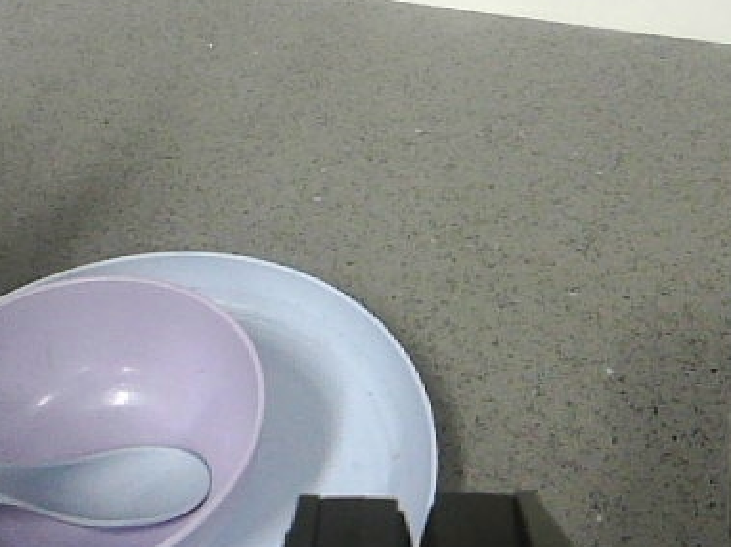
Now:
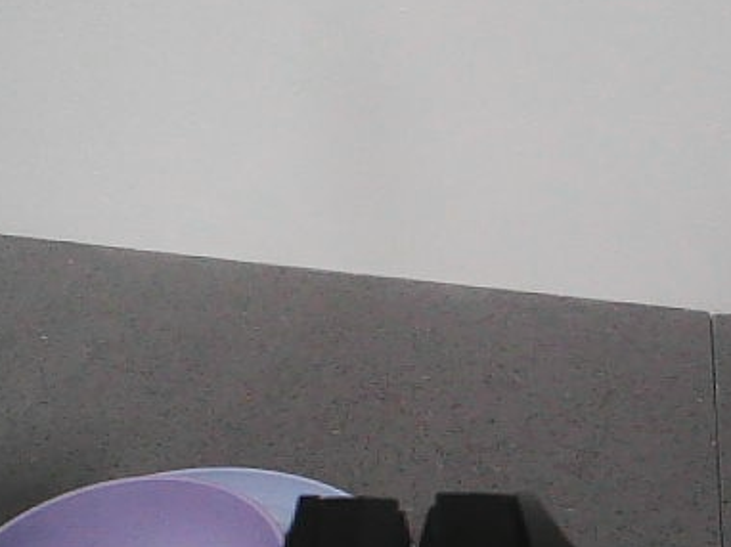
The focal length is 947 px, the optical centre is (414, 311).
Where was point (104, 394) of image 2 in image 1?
[55, 148]
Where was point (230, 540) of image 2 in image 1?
[200, 346]
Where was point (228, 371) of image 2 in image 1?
[195, 121]
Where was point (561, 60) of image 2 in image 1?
out of view
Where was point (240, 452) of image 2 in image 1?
[211, 222]
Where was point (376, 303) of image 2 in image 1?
[361, 33]
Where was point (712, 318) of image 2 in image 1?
out of view
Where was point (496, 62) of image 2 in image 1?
out of view
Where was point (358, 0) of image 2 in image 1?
out of view
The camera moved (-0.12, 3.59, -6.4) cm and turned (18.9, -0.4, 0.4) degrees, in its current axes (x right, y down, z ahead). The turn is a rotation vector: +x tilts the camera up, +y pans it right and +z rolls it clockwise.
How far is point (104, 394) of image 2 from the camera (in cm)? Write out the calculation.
In image 1: (55, 148)
Lens distortion: small
Corrected for the turn = (55, 148) rotated by (-18.9, 0.4, -0.4) degrees = (63, 466)
Shift in y = 466 - 394 = 72 px
Pixels from centre = 466 - 311 = 155 px
Depth = (focal length · move down - pixels from centre · move ahead) / shift = (947 · 3.59 - 155 · (-6.4)) / 72 = (3399.73 - (-992)) / 72 = 4391.73 / 72 = 61.0 cm
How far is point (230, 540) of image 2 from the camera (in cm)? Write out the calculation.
In image 1: (200, 346)
Lens distortion: small
Corrected for the turn = (200, 346) rotated by (-18.9, 0.4, -0.4) degrees = (194, 676)
Shift in y = 676 - 540 = 136 px
Pixels from centre = 676 - 311 = 365 px
Depth = (focal length · move down - pixels from centre · move ahead) / shift = (947 · 3.59 - 365 · (-6.4)) / 136 = (3399.73 - (-2336)) / 136 = 5735.73 / 136 = 42.2 cm
